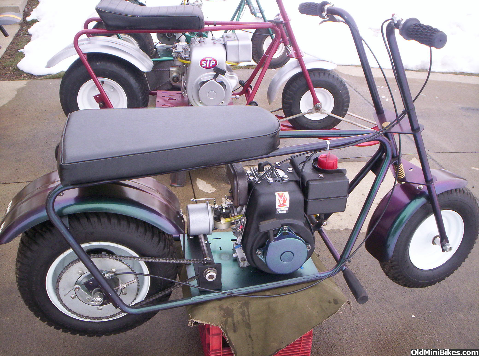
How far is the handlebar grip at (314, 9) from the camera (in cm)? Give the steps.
Opposite edges: (298, 9), (329, 3)
True size ≈ 9.0 cm
Size in the image = √((329 − 298)² + (9 − 3)²) = 32 px
Focal length ≈ 510 px
Depth = focal length × true size ÷ size in the image = 510 × 9.0 ÷ 32 = 143.4 cm
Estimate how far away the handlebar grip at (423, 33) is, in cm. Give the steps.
Opposite edges: (400, 26), (446, 39)
True size ≈ 10.9 cm
Size in the image = √((446 − 400)² + (39 − 26)²) = 48 px
Depth = focal length × true size ÷ size in the image = 510 × 10.9 ÷ 48 = 115.8 cm
